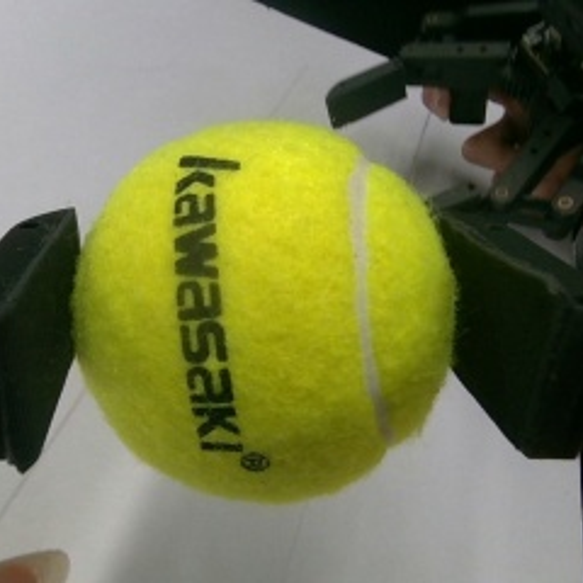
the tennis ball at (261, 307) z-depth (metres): 0.06
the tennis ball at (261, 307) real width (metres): 0.05
